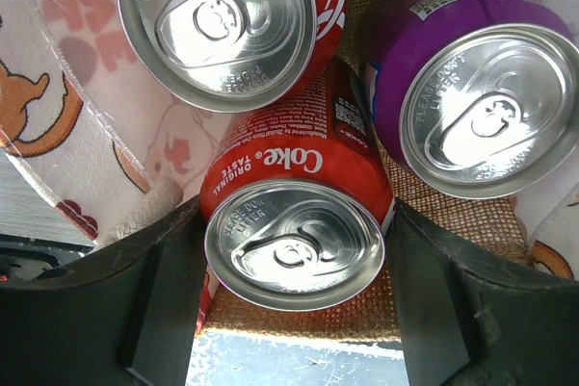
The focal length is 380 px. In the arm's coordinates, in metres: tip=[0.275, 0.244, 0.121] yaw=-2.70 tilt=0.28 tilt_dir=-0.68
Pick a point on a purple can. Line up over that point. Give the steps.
Purple can: pixel (482, 97)
Where the gripper would land: (297, 204)
Offset right in the picture ≈ 0.056 m
Offset up in the picture ≈ 0.051 m
Picture right, in the arm's axes = (cos(yaw), sin(yaw)) = (cos(-2.70), sin(-2.70)) = (-0.904, -0.427)
Picture up, in the arm's axes = (-sin(yaw), cos(yaw)) = (0.427, -0.904)
Move = offset right × picture right + offset up × picture up = 0.056 × (-0.904, -0.427) + 0.051 × (0.427, -0.904) = (-0.029, -0.070) m
Target = tip + move = (0.275, 0.244) + (-0.029, -0.070) = (0.246, 0.174) m
Distance to move = √((-0.029)² + (-0.070)²) = 0.076 m
Lined up before moving (within 0.02 m)? 0.076 ≥ 0.02, so no
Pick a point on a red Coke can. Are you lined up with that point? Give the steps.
Red Coke can: pixel (294, 212)
Where the gripper would land: (297, 204)
Offset right in the picture ≈ 0.005 m
Offset up in the picture ≈ 0.029 m (measured in the arm's xy plane; from this camera angle, the point appears below the landing spot)
Picture right, in the arm's axes = (cos(yaw), sin(yaw)) = (cos(-2.70), sin(-2.70)) = (-0.904, -0.427)
Picture up, in the arm's axes = (-sin(yaw), cos(yaw)) = (0.427, -0.904)
Move = offset right × picture right + offset up × picture up = 0.005 × (-0.904, -0.427) + 0.029 × (0.427, -0.904) = (0.008, -0.028) m
Target = tip + move = (0.275, 0.244) + (0.008, -0.028) = (0.283, 0.216) m
Distance to move = √(0.008² + (-0.028)²) = 0.029 m
Lined up (within 0.02 m)? 0.029 ≥ 0.02, so no
